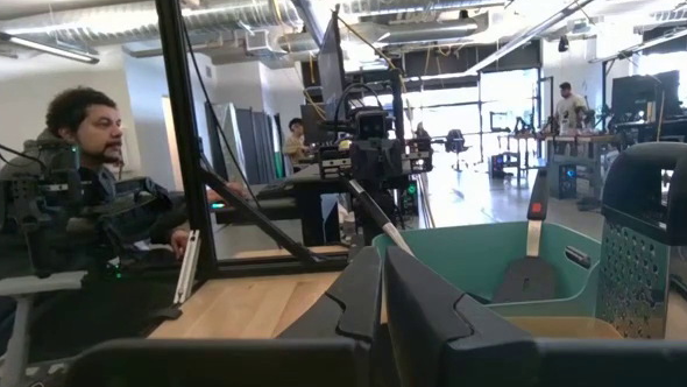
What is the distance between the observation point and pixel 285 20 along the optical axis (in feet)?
13.365

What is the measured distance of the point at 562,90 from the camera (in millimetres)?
4626

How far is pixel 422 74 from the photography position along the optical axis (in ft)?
16.778

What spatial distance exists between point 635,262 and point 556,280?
0.188m

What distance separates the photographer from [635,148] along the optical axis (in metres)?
0.342

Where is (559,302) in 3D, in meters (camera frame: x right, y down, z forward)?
(0.232, 0.116, 0.395)

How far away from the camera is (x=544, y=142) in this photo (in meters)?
4.659

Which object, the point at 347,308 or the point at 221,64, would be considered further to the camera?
the point at 221,64

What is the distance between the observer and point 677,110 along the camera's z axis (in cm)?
341.3

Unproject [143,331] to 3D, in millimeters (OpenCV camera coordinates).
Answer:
(-309, 214, 585)

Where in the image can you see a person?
(92, 160)

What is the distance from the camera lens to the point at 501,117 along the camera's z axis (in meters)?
4.930

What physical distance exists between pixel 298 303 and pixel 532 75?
521.3 cm

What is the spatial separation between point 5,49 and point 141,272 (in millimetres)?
5076

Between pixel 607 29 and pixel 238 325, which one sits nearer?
pixel 238 325

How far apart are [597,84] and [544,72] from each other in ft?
2.194

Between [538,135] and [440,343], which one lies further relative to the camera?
[538,135]

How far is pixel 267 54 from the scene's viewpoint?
5.304 m
